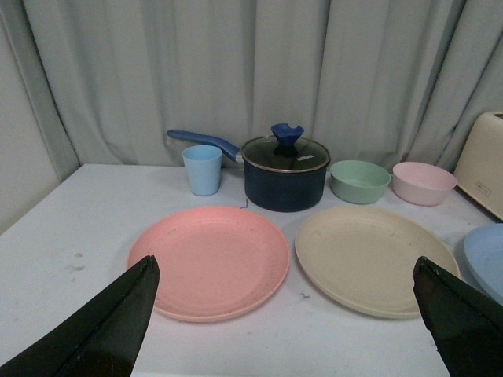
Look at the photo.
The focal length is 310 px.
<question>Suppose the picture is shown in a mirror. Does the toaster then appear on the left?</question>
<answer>yes</answer>
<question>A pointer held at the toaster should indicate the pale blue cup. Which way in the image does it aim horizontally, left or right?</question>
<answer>left</answer>
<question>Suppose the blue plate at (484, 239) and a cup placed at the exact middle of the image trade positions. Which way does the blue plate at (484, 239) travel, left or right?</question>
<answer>left</answer>
